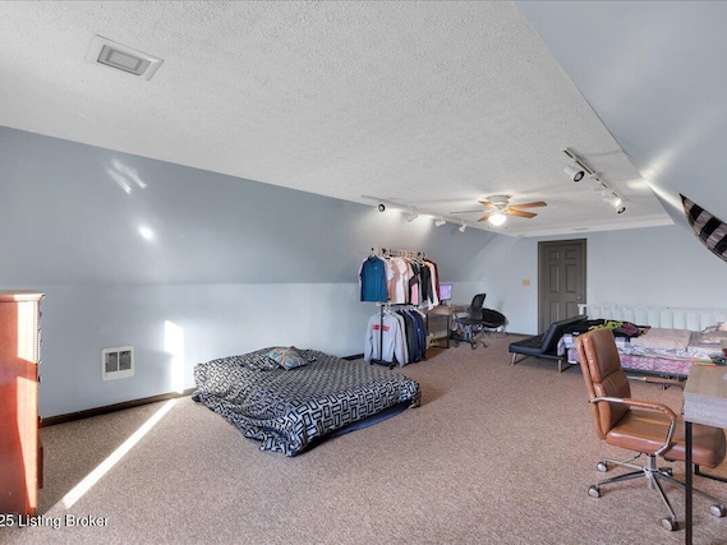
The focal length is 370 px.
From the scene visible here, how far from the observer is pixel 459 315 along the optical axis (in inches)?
318

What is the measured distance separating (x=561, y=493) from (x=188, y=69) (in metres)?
3.22

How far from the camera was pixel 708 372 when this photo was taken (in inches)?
88.0

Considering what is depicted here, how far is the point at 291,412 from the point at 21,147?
108 inches

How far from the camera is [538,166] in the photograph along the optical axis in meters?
3.29

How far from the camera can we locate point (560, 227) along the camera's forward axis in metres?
7.06

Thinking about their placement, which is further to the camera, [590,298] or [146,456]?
[590,298]

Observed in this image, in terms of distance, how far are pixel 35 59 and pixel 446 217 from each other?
486cm

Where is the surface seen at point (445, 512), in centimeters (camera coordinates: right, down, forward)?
(48, 139, 213)

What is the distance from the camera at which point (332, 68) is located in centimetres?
183

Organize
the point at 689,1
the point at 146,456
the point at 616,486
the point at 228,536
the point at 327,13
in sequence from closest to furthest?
the point at 689,1 < the point at 327,13 < the point at 228,536 < the point at 616,486 < the point at 146,456

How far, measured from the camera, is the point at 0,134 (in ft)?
8.59

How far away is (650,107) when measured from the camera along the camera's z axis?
1.44 m

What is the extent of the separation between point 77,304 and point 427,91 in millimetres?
3682

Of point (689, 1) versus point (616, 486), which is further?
point (616, 486)

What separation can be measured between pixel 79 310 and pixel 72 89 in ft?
7.62

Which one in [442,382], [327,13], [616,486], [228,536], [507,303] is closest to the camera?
[327,13]

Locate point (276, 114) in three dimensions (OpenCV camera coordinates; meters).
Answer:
(-0.54, -0.99, 2.33)

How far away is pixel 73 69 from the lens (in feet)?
6.17

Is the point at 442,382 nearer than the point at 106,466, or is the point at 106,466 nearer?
the point at 106,466

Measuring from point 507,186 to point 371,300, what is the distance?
2624 mm

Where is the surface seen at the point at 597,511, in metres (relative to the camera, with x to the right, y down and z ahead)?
(1.36, 1.38, 2.10)

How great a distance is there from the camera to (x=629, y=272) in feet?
22.1
